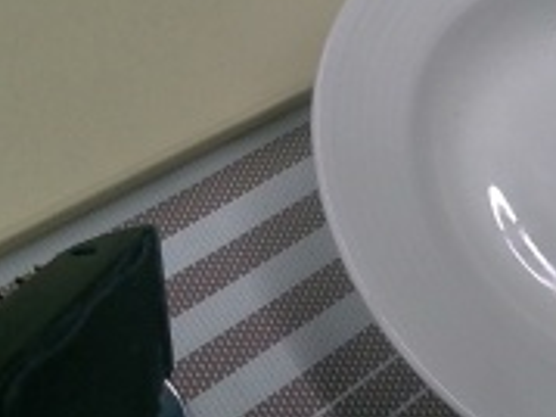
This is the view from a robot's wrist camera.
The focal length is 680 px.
Can you tell how far the spot at pixel (340, 66) is from the camera? Tell me briefly.
Answer: Maybe 7.9 inches.
Can you tell how far the spot at pixel (448, 163) is from the camera? Tell me briefly.
Answer: Maybe 8.3 inches.
Can you tell how far the spot at pixel (181, 26) is from the camera? Tell me briefly.
Answer: Maybe 9.5 inches.
Can you tell how far the spot at pixel (265, 238) is from the camera? Tell me briefly.
Answer: Maybe 8.3 inches.
Can you tell how far the spot at pixel (315, 256) is from the camera? Tell me briefly.
Answer: Maybe 8.2 inches.
